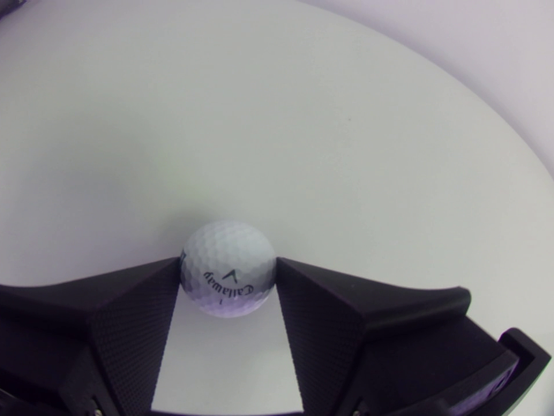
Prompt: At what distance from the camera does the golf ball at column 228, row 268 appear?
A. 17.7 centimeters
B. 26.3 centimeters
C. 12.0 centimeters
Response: C

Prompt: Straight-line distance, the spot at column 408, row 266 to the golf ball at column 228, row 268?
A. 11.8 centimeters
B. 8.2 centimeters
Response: A

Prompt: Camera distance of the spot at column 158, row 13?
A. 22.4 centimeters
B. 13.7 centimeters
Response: A

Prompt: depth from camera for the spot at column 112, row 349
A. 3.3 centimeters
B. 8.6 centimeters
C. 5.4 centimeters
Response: C

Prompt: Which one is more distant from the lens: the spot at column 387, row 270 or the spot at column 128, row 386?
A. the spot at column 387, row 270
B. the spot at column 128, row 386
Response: A

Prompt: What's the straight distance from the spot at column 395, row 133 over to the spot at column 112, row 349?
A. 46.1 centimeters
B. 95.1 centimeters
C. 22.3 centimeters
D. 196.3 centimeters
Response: C

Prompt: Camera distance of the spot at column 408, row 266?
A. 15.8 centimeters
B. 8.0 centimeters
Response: A

